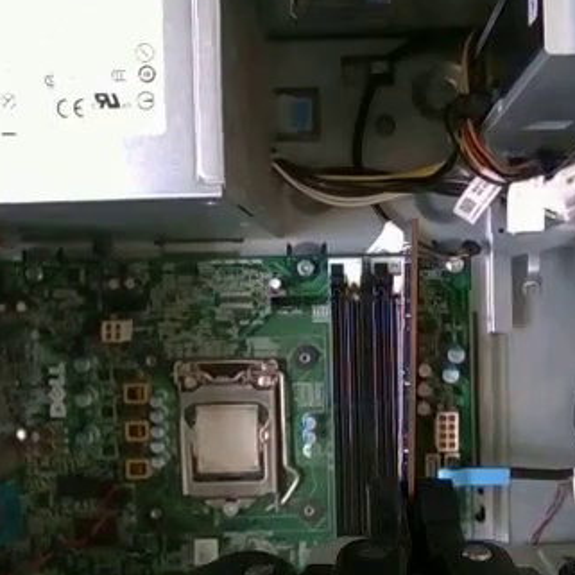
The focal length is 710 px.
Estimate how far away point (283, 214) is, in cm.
35.1
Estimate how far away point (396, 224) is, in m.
0.35
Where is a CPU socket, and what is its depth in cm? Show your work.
Pixel: (233, 402)
Edges: (231, 360), (241, 498)
Size in the image = √((241 - 231)² + (498 - 360)²) = 138 px
Actual size ≈ 6.7 cm
Depth = focal length · actual size / size in the image = 710 · 6.7 / 138 = 34.5 cm
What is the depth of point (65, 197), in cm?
20.0
